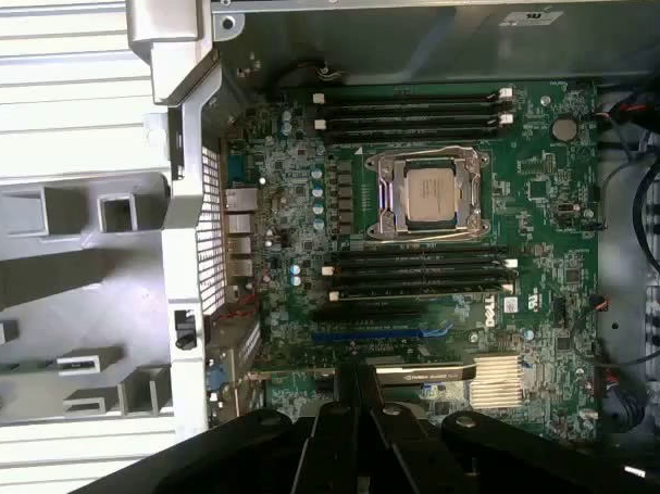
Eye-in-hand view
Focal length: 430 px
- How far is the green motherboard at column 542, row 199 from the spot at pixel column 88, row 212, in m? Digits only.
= 0.383
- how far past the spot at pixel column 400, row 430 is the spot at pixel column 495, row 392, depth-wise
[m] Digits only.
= 0.262
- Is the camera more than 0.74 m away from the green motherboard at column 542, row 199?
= No
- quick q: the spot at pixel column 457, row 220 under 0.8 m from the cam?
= Yes
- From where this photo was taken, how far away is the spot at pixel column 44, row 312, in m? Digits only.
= 0.367
